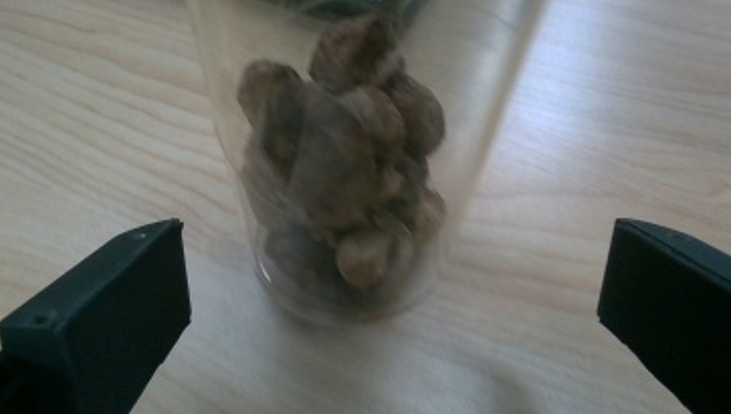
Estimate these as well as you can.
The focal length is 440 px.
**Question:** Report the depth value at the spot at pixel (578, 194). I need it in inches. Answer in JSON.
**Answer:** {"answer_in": 6}

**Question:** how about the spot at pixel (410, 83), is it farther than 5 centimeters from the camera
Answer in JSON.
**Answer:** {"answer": true}

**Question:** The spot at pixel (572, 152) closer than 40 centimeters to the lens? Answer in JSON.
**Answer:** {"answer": true}

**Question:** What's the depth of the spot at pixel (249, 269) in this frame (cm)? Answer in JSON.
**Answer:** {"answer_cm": 13}

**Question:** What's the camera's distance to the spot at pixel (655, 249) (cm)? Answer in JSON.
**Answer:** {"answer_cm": 8}

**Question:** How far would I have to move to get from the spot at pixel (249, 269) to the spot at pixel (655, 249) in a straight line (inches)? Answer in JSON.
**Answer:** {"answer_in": 4}

